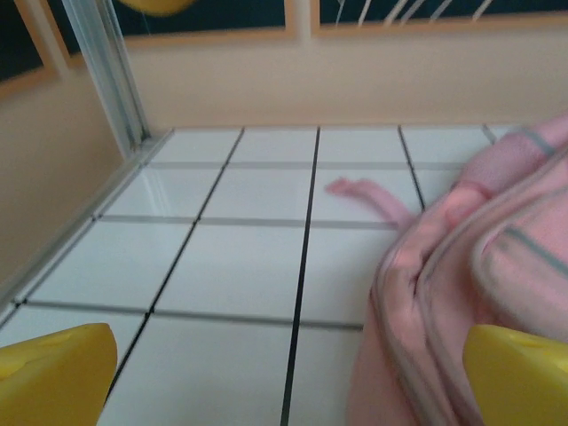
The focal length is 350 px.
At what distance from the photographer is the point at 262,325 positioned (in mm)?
221

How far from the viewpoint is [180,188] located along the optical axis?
36.0 cm

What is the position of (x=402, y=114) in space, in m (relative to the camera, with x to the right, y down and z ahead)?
(0.160, -0.135, 0.467)

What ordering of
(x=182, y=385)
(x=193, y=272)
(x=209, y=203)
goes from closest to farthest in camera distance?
(x=182, y=385) → (x=193, y=272) → (x=209, y=203)

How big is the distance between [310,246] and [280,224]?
3.9cm

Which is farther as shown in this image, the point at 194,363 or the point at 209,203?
the point at 209,203

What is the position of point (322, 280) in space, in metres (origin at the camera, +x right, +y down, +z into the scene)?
(0.028, 0.046, 0.247)

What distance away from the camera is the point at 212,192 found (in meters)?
0.351

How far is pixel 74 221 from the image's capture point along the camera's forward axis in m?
0.328

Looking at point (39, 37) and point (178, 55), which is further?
point (178, 55)

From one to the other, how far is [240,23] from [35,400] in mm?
454

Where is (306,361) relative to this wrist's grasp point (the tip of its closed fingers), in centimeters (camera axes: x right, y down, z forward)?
(1.2, 5.0, 10.6)

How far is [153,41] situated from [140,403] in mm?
434

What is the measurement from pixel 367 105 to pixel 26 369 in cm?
46.7

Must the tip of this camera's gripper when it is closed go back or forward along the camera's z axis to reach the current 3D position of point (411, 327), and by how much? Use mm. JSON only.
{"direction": "forward", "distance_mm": 78}

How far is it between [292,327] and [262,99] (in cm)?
35.1

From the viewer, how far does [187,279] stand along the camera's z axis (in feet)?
0.845

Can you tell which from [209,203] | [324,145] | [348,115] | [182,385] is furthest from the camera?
[348,115]

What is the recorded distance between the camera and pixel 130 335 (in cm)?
22.1

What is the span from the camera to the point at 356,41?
1.394 ft

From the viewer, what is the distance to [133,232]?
1.009ft

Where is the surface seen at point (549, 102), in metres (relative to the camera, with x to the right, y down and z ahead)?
(0.334, -0.141, 0.434)

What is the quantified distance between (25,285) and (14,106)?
7.55 inches

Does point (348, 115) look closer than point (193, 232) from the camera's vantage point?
No

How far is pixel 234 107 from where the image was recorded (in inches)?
19.40

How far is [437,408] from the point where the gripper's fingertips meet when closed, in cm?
9.8

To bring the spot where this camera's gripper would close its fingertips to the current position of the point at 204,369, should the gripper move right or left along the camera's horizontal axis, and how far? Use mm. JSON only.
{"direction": "left", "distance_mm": 46}
